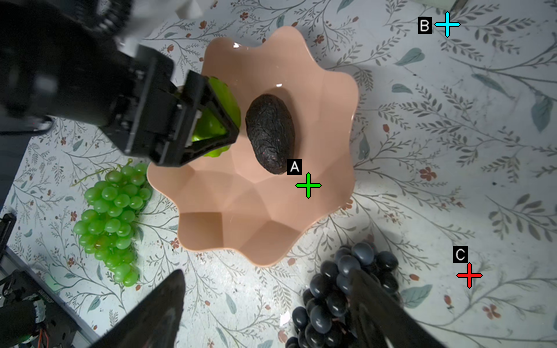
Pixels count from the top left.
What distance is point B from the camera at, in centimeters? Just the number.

23.0

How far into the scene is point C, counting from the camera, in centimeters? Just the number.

19.0

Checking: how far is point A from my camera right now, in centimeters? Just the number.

22.8

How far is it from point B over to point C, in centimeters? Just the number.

25.9

